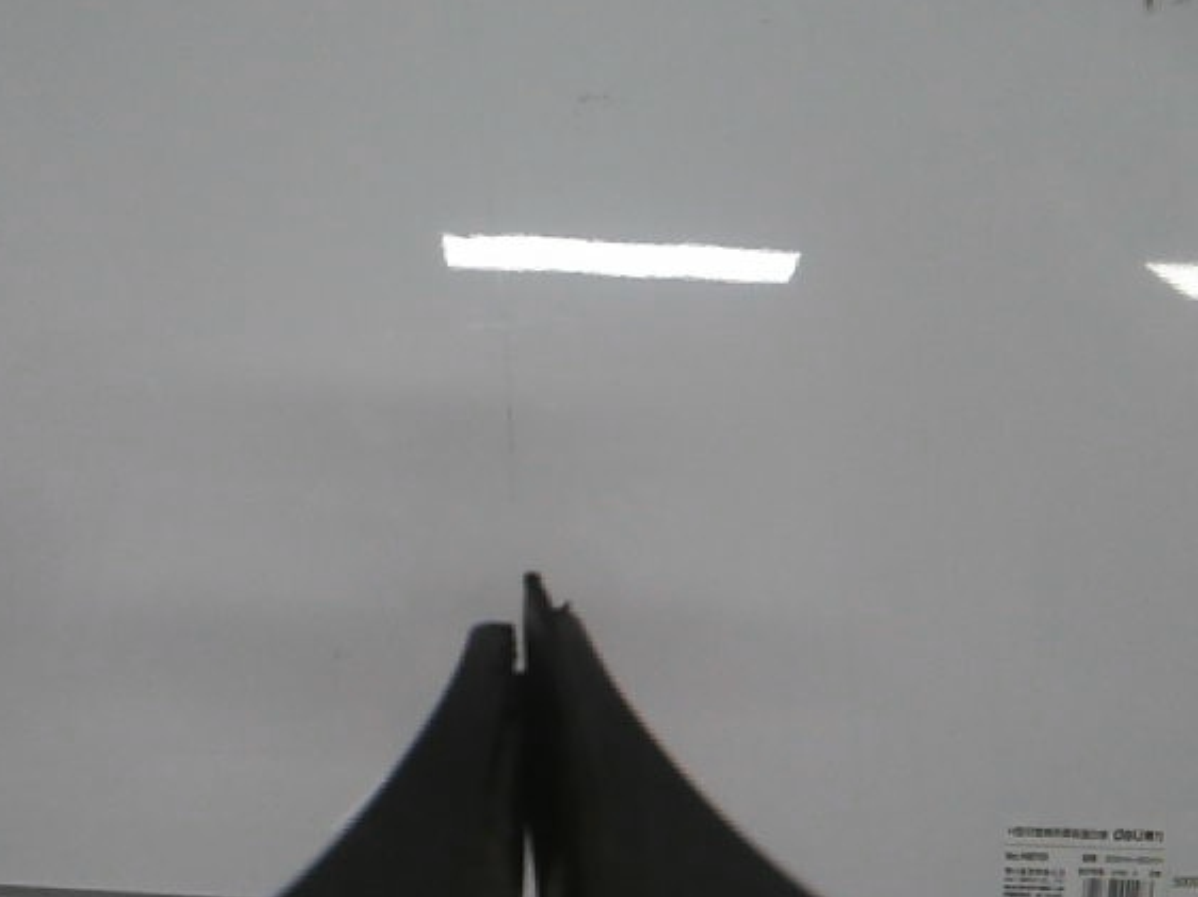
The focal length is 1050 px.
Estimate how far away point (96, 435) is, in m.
0.318
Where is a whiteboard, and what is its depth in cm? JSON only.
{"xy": [158, 461], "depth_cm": 31.9}
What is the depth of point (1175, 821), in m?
0.324
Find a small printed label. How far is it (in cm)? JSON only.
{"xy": [1092, 863], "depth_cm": 32.6}
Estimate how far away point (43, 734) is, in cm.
33.1
